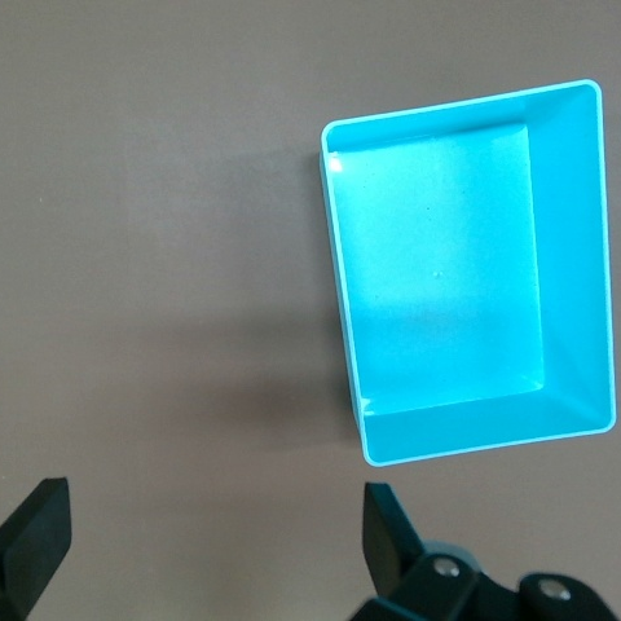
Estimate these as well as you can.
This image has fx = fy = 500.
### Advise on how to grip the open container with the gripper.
Pinch one of its thin side walls at the rim, with one jaw inside and one outside, and lift it gently.

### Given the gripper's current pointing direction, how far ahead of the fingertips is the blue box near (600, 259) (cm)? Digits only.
29.3

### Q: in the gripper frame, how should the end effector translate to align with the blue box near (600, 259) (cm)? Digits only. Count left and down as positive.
[-32.8, -7.4]

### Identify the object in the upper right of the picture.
It is an empty, open rectangular plastic box.

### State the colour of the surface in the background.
Greyish brown

